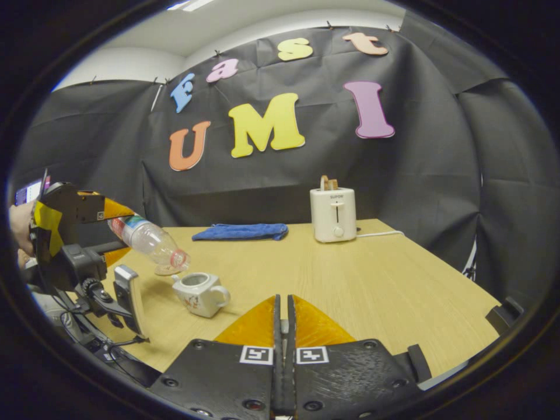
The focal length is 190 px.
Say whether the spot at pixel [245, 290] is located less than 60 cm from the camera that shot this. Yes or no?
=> yes
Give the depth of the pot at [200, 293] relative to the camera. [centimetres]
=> Roughly 20.2 cm from the viewpoint.
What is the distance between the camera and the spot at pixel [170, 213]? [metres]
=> Somewhere near 0.997 m.
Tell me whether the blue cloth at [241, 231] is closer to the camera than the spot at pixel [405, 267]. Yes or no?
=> no
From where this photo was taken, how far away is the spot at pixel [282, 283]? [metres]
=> Roughly 0.318 m from the viewpoint.
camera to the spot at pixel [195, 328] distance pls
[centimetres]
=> 18.4 cm.
